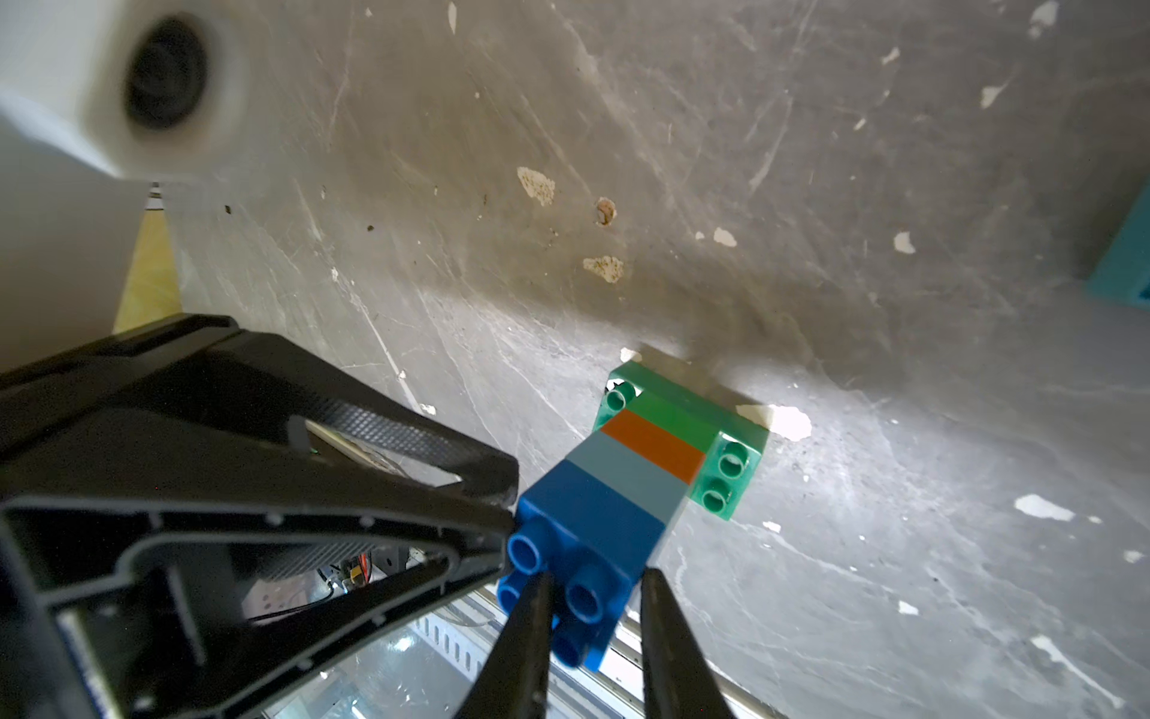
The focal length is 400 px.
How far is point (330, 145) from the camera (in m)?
0.247
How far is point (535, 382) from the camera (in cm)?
20.8
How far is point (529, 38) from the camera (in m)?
0.170
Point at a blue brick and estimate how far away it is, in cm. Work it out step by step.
Location: (584, 535)
Edges: (512, 535), (630, 593)
Size in pixels = √((630 - 512)² + (593 - 535)²) = 131 px
True size ≈ 2.9 cm
Depth = focal length × true size / size in pixels = 400 × 2.9 / 131 = 8.9 cm
